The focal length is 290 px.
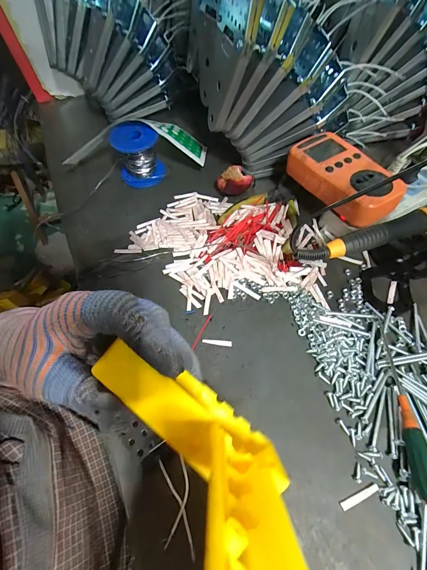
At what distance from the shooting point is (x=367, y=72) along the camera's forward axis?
0.351 metres

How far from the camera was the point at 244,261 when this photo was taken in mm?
324

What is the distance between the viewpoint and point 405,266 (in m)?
0.327

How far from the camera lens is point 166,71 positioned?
443 mm

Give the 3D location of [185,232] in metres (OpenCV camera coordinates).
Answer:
(-0.035, -0.065, 0.352)

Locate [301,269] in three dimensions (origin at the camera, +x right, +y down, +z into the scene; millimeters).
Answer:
(100, -17, 322)

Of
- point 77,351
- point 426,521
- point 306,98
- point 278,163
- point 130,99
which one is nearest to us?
point 77,351

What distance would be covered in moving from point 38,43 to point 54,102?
117 millimetres

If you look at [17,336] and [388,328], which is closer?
[17,336]

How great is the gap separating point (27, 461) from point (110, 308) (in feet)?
0.798

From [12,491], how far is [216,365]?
0.214 metres

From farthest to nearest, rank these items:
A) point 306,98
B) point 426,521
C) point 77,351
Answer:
point 306,98, point 426,521, point 77,351

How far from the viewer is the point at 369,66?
13.51 inches

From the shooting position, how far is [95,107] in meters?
0.486

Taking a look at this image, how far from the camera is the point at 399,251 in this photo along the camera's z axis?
333mm

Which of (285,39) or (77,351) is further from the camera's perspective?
(285,39)

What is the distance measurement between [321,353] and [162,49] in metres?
0.488

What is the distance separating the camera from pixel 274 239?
13.07 inches

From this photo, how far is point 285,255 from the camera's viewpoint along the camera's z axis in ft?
1.084

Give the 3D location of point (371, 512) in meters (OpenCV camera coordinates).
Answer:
(0.121, 0.175, 0.220)

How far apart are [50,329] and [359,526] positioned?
0.263 m

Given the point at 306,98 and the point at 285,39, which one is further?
the point at 306,98

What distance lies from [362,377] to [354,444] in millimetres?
58
